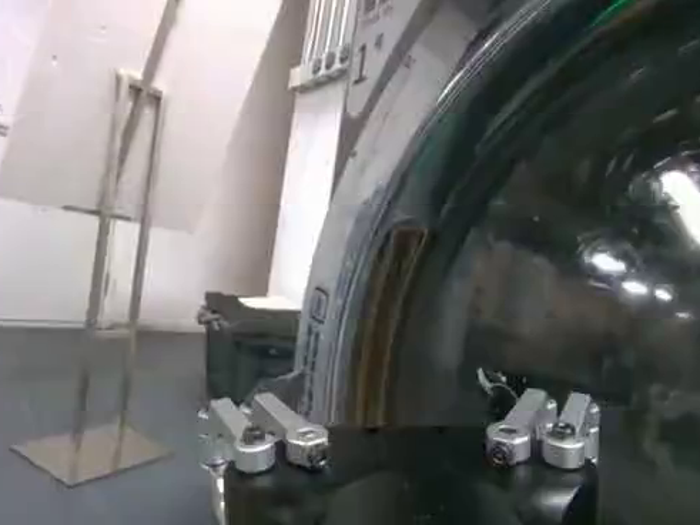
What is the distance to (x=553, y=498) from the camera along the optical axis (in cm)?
11.6

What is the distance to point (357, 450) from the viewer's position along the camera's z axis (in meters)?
0.141

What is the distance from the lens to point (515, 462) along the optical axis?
0.131 m

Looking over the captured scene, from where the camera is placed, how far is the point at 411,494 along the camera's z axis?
12.0 centimetres

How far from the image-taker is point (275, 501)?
11.6 cm

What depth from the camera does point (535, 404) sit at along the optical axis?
0.149 meters

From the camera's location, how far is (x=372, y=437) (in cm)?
14.7

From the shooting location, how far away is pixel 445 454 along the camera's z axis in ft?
0.455
